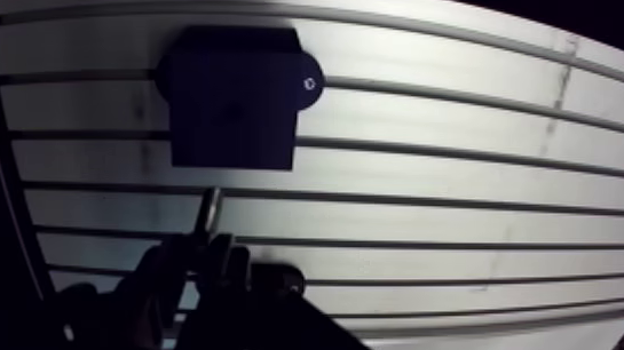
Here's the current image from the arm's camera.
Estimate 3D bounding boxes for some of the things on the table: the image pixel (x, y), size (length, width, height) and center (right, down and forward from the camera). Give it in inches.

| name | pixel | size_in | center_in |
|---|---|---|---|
| black plastic part | [235, 96] | [4.5, 3.0, 2.8] | [-1.9, -2.2, 10.8] |

